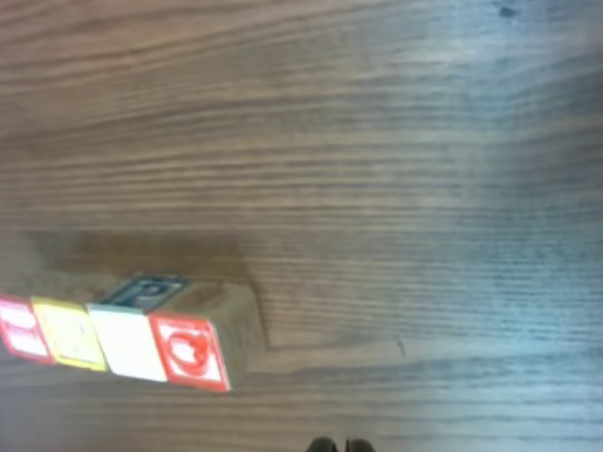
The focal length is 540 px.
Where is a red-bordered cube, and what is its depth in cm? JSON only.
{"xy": [9, 308], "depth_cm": 23.0}
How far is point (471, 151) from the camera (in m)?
0.156
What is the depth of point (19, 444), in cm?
35.2
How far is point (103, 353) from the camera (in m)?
0.217
